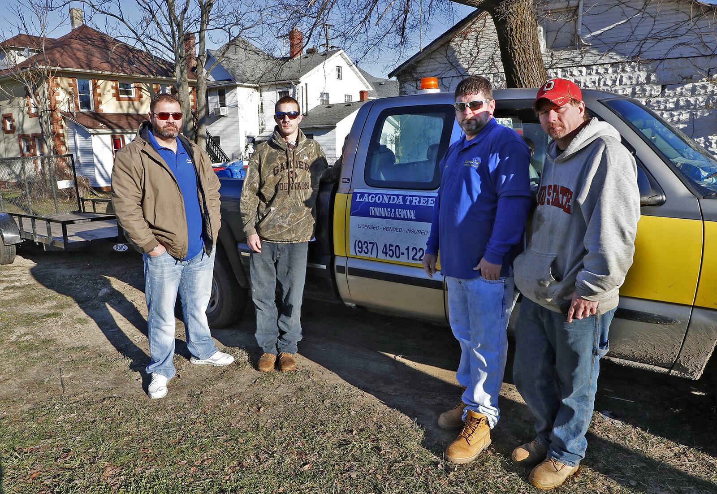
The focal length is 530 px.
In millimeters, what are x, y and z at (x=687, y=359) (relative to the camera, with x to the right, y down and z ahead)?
(1745, 598, 2789)

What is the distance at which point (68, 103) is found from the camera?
25750mm

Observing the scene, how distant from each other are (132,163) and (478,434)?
270 cm

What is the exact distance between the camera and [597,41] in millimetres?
10641

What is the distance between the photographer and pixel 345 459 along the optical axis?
2938 mm

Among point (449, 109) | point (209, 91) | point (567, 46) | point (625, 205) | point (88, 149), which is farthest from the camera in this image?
point (209, 91)

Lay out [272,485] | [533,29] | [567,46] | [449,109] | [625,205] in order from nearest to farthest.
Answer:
[625,205]
[272,485]
[449,109]
[533,29]
[567,46]

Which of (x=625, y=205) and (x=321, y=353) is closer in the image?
(x=625, y=205)

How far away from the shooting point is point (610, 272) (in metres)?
2.18

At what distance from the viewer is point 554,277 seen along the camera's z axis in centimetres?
242

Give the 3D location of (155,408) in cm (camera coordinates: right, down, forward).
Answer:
(-137, 109, 354)

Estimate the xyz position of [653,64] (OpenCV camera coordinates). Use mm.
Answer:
(5677, -3510, 10133)

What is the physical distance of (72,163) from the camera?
761 centimetres

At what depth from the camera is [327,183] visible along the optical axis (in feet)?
13.7

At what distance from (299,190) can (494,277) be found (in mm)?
1777

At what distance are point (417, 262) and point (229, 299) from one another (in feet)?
6.55

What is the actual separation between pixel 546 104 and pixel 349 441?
7.01 ft

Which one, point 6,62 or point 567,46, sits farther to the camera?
point 6,62

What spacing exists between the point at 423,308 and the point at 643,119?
1.86 metres

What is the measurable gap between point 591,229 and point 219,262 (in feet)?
11.1

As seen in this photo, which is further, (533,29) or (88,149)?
(88,149)

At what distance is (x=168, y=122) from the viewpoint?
349 centimetres

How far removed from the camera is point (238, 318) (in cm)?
498
